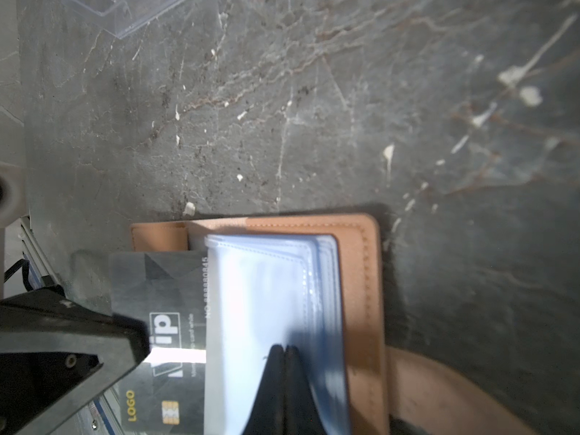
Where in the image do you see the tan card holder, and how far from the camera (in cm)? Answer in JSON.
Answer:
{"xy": [362, 272], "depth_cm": 7.8}

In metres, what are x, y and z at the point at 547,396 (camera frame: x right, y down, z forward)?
(0.062, 0.040, 0.060)

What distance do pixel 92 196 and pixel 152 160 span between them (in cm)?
12.1

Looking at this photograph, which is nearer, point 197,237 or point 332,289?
point 332,289

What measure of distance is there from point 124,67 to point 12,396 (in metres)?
0.187

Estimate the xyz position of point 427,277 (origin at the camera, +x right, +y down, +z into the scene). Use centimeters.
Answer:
(4.0, 1.7, 7.3)

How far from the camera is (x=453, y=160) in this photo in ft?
0.220

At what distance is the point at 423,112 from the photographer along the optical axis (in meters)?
0.070

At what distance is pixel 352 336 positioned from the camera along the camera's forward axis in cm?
8.1

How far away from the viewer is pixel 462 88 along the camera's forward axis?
0.065 metres

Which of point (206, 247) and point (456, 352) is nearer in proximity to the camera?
point (456, 352)

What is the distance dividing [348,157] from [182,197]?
0.103m

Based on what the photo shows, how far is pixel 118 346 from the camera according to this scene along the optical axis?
0.113 metres

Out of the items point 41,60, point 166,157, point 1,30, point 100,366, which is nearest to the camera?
point 100,366

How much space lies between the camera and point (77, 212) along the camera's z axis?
261 millimetres

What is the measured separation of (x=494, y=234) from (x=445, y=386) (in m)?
0.043

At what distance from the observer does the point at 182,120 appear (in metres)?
0.136

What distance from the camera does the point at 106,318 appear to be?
0.124 metres
